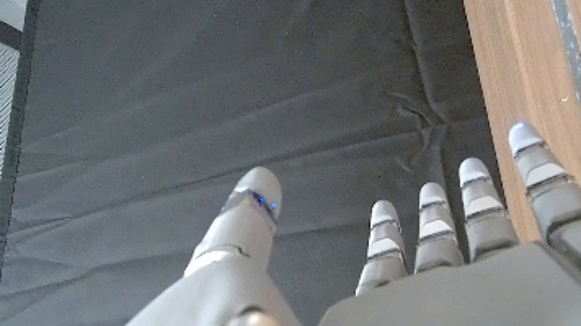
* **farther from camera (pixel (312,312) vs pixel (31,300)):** Pixel (31,300)
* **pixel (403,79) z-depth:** 49.0 cm
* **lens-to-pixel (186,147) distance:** 59.1 cm
